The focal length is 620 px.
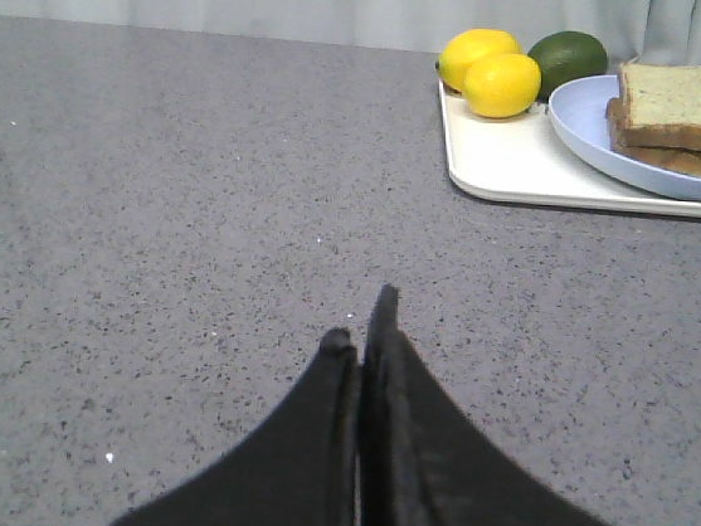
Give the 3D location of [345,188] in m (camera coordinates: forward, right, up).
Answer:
(0.452, -0.004, 0.055)

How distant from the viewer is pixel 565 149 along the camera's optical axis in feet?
1.721

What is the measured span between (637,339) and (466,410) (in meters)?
0.114

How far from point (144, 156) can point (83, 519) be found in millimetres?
300

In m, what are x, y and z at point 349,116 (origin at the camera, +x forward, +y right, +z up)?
(0.562, -0.001, 0.135)

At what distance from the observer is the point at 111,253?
0.373 m

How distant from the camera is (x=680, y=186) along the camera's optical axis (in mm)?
426

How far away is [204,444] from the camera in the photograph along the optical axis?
0.267m

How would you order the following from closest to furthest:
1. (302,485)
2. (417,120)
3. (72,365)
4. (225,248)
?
(302,485), (72,365), (225,248), (417,120)

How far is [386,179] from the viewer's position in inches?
18.35

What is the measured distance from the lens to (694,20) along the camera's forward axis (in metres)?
0.694

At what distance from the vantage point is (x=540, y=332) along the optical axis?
33.2cm

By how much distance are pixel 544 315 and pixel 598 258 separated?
76 mm

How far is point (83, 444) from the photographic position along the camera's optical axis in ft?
0.870

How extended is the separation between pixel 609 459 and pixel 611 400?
3.5 centimetres

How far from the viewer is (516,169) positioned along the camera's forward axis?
48.7cm

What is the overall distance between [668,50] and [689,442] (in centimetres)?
59.6

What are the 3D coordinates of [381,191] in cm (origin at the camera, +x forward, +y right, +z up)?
(45.0, 2.3, 5.2)

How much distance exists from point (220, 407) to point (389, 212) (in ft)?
0.638

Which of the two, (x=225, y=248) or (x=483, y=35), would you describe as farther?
(x=483, y=35)

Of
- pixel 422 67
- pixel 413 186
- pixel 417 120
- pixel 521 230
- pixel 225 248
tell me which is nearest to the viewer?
pixel 225 248

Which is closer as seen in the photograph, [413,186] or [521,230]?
[521,230]

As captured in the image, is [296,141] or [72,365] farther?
[296,141]
